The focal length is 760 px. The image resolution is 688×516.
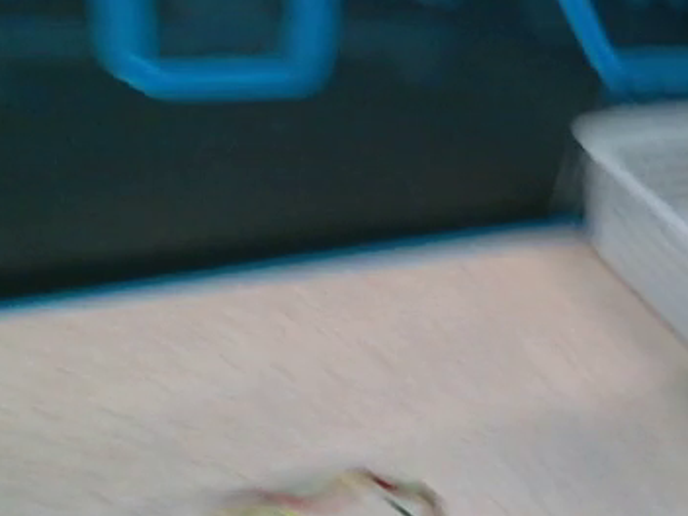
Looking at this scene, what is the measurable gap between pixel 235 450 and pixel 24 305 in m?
0.192

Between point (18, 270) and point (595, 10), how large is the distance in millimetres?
466

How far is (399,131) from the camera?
0.592m

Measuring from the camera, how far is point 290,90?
0.539 m

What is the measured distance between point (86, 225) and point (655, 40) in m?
0.474

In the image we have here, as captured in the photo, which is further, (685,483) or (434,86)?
(434,86)

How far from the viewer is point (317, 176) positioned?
59.0 centimetres

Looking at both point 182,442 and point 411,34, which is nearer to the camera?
point 182,442

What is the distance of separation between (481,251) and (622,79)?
0.627ft

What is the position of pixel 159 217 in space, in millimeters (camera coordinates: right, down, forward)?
(-129, -27, 561)

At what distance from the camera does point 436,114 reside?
595mm

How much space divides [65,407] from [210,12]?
254 millimetres

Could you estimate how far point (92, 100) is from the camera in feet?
1.623

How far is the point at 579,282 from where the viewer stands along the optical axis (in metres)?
0.623

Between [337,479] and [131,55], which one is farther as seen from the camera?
[131,55]

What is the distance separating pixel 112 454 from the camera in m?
0.442

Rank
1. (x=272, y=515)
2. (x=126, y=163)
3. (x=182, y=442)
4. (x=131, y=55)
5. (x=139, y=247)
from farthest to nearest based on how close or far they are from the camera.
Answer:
(x=139, y=247)
(x=126, y=163)
(x=131, y=55)
(x=182, y=442)
(x=272, y=515)

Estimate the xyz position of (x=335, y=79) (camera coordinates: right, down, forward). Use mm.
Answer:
(-5, -124, 546)

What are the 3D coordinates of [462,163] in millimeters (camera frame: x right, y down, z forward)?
(99, -78, 634)

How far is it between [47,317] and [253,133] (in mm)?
185

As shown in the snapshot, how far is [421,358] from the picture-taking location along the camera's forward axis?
530 millimetres

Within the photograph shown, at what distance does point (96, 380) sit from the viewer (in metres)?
0.486

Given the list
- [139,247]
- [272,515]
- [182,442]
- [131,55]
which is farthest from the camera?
[139,247]
